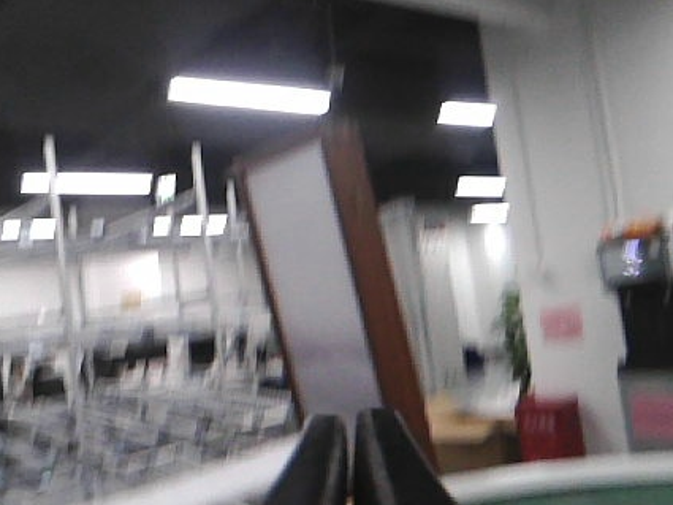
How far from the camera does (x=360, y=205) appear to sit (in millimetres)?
2134

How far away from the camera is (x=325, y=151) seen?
214.3 cm

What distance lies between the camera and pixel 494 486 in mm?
1622

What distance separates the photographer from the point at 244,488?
186.7cm

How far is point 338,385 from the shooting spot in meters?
2.293

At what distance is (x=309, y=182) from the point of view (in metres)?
2.225

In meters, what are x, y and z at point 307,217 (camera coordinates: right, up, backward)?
(-0.083, 0.100, -2.262)

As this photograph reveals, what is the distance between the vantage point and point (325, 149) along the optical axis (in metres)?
2.142

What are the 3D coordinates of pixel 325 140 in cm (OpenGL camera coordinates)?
(-3.0, 30.5, -213.5)

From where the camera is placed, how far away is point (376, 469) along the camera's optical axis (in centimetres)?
10.8

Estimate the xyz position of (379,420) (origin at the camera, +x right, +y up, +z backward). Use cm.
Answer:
(0.7, -2.9, -13.6)

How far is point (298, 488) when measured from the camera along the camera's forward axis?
93 mm
